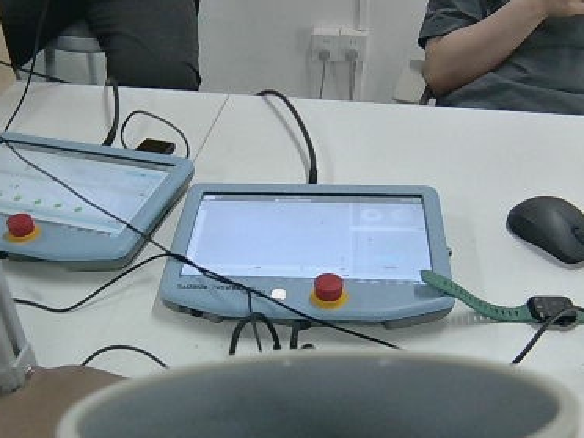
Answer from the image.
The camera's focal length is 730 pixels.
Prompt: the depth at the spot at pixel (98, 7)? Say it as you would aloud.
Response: One hundred thirty-nine centimetres

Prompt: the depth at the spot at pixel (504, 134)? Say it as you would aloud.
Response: One hundred five centimetres

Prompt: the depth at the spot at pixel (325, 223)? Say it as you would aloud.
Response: Eighty-two centimetres

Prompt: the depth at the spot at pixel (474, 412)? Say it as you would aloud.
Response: Sixteen centimetres

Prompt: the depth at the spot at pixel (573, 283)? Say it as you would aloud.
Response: Seventy-eight centimetres

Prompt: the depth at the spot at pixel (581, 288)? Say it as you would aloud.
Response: Seventy-eight centimetres

